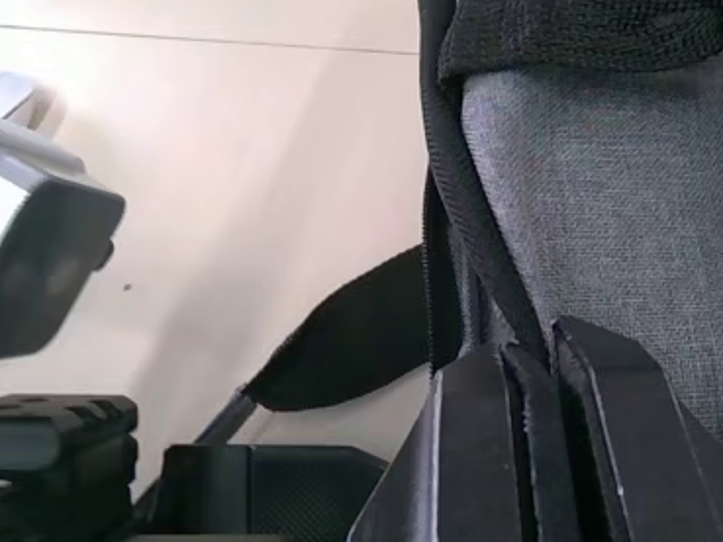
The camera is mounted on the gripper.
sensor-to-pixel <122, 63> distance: 36.2 centimeters
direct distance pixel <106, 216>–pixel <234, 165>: 14.3 centimeters
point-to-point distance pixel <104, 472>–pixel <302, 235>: 13.0 centimeters
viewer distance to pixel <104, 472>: 15.4 centimeters
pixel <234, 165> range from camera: 30.1 centimeters
